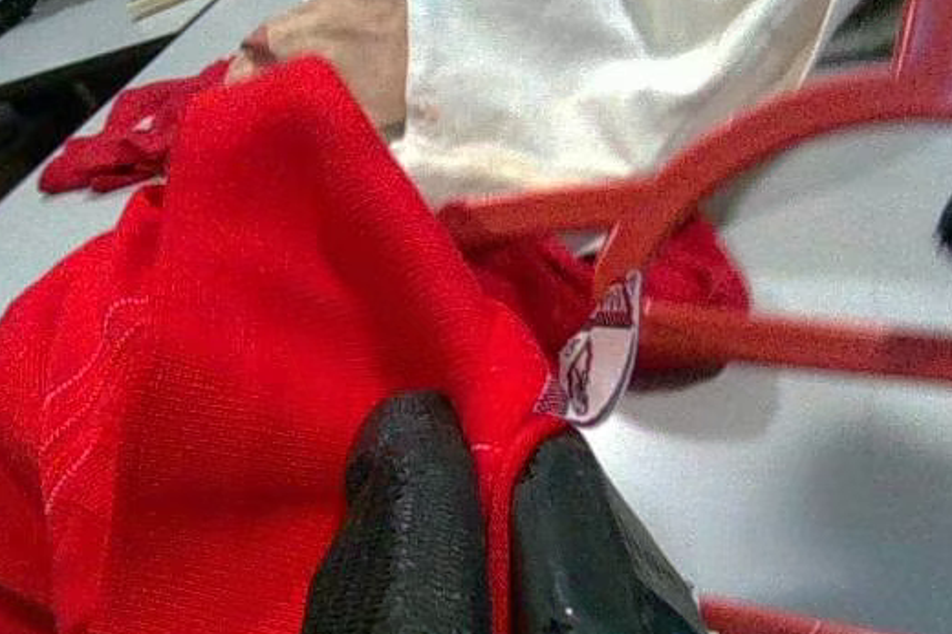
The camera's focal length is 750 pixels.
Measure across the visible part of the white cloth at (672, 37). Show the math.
Actual span ≈ 15.7 cm
Endpoints: (409, 78), (847, 11)
Apparent span = √((847 − 409)² + (78 − 11)²) = 443 px
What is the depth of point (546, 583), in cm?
6.0
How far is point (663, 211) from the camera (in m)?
0.102
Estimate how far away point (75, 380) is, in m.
0.106
